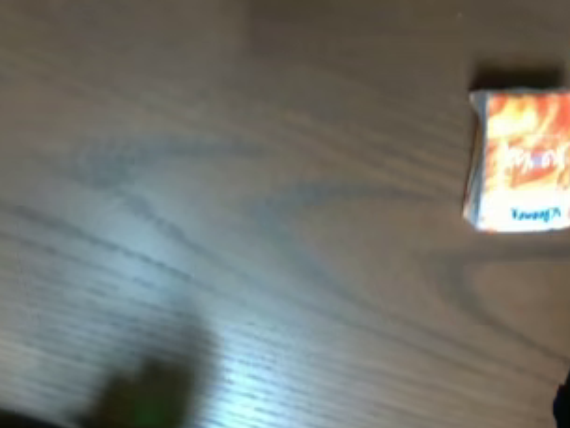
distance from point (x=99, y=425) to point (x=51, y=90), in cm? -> 19.7 cm
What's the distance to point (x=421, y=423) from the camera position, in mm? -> 374 mm
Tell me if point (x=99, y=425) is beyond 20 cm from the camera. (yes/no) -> yes
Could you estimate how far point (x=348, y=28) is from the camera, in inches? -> 12.8 in
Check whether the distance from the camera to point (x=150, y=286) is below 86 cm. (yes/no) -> yes
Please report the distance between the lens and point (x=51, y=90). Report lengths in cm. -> 32.0 cm
